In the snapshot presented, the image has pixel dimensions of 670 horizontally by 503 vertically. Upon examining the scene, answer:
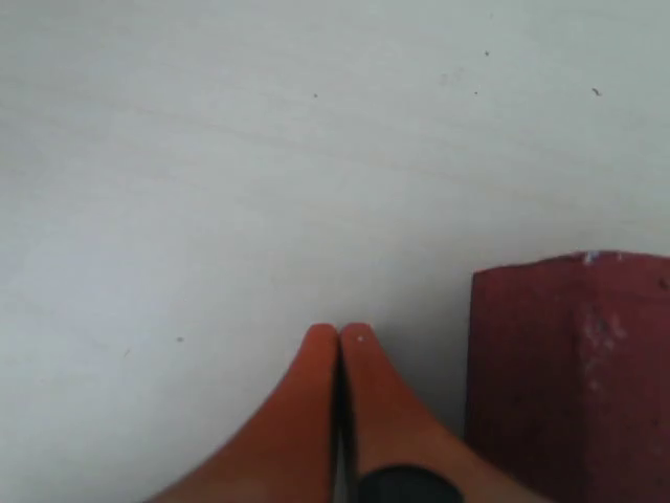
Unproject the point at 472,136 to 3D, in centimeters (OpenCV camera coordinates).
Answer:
(4.0, -2.6, 14.8)

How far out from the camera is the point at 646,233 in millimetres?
152

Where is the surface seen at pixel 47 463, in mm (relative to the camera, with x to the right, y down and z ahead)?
(-62, 51, 113)

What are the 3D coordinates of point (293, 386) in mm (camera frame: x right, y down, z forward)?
(-7, 27, 88)

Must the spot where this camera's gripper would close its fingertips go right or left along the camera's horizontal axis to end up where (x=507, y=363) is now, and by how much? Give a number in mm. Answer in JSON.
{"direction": "right", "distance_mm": 35}

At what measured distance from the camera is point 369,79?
145 millimetres

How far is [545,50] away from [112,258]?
0.448 ft

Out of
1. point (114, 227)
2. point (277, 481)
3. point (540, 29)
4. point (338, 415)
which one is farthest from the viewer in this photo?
point (540, 29)

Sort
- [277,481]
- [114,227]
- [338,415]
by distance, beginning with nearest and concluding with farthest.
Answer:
1. [277,481]
2. [338,415]
3. [114,227]

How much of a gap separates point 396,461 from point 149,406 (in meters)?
0.073

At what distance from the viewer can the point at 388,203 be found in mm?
139

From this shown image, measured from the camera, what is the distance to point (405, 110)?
145 millimetres

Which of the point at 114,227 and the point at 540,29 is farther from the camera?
the point at 540,29

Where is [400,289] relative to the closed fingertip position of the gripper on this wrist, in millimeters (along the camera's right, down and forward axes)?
(16, -16, 15)

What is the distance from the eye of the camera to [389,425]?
7.5cm

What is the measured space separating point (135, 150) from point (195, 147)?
0.047 ft

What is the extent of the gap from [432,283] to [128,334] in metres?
0.077

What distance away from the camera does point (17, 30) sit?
130 mm

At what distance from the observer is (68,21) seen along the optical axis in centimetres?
13.3

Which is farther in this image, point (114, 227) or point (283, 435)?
point (114, 227)

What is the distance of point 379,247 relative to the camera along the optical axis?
5.36 inches

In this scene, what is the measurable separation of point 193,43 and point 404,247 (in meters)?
0.078

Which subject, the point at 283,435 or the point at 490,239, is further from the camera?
the point at 490,239

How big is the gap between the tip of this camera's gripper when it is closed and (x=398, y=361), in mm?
19

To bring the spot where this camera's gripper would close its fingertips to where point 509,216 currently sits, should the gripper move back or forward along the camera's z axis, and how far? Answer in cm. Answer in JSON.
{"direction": "forward", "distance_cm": 2.5}

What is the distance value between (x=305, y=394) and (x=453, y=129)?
92 millimetres

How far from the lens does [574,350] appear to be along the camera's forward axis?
0.088 meters
